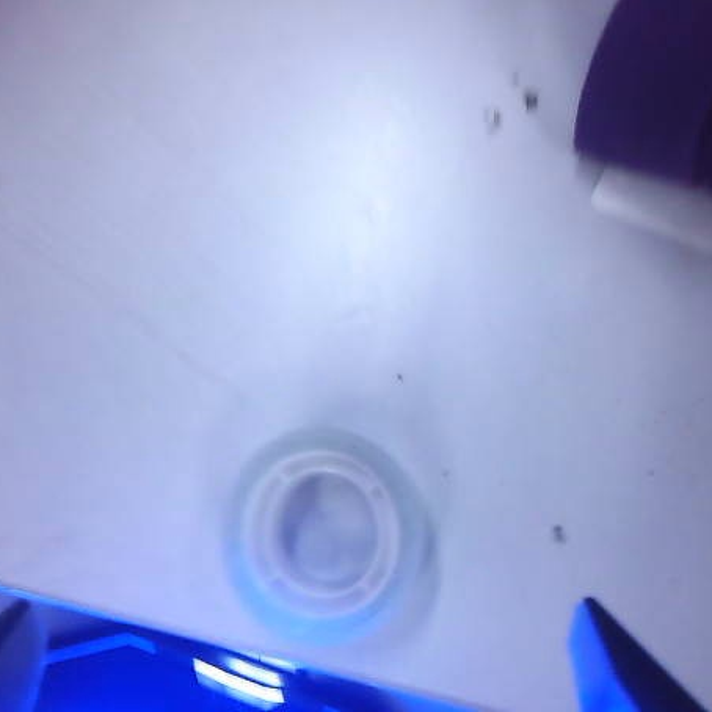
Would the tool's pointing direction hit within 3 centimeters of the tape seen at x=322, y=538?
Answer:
No.
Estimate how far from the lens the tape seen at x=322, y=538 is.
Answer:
Approximately 17.6 centimeters.
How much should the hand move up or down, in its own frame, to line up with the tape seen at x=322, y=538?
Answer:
Down 5.3 centimeters.
